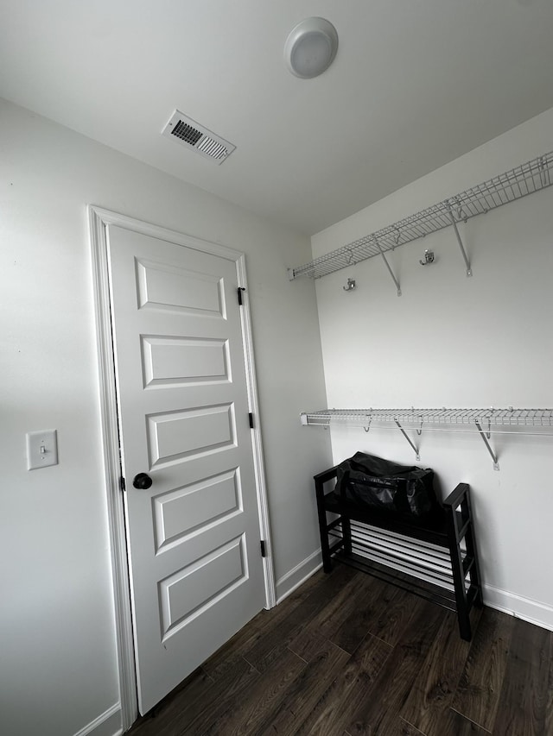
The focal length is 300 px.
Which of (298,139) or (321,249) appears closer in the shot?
(298,139)

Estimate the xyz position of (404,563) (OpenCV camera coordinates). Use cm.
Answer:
(87, 133, 204)

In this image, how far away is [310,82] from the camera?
48.9 inches

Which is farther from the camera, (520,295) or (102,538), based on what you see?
(520,295)

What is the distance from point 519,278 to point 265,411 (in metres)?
1.62

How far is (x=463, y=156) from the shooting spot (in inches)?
68.8

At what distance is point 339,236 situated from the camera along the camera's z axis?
236 centimetres

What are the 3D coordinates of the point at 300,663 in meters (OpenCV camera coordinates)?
(0.12, 1.46, 1.48)

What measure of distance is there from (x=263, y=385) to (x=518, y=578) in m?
1.77

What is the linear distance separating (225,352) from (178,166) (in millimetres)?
1036

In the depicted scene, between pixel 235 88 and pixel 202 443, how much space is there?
5.36 ft

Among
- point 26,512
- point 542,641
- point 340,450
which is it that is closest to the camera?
point 26,512

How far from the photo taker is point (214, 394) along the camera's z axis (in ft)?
5.62

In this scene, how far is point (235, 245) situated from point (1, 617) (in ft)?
6.62

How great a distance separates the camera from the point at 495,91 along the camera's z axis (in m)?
1.37

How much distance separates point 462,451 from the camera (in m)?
1.79

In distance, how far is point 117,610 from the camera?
1.26 metres

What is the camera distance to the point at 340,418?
2227mm

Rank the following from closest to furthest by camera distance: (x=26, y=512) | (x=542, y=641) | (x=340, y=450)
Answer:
(x=26, y=512) → (x=542, y=641) → (x=340, y=450)

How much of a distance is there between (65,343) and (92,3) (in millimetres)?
1115

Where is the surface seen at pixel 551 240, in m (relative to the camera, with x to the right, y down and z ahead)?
(1.38, -0.64, 1.51)

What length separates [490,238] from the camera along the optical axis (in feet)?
5.51

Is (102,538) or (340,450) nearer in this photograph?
(102,538)
